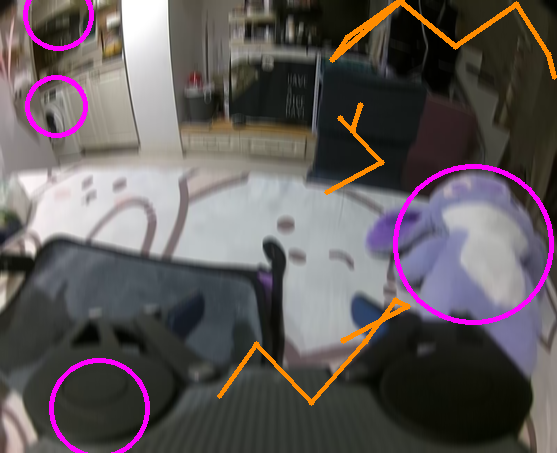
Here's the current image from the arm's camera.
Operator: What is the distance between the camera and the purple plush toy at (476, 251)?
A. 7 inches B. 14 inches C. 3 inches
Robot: A
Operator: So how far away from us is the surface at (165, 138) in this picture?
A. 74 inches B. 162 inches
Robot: A
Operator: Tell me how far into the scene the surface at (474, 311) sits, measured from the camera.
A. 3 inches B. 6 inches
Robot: B
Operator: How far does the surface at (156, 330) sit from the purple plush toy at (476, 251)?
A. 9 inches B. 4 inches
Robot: A
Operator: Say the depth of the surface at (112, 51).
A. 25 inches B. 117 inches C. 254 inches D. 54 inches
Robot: D
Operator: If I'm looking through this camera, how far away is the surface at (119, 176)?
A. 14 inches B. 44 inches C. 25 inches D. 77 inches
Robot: A
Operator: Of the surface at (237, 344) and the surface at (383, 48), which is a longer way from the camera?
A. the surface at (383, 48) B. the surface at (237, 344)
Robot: A
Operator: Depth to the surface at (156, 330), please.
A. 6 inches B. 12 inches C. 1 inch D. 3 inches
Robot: D
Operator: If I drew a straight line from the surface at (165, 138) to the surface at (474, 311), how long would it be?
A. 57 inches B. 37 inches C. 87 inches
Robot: C
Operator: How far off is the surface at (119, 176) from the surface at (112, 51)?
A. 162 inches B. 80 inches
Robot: B
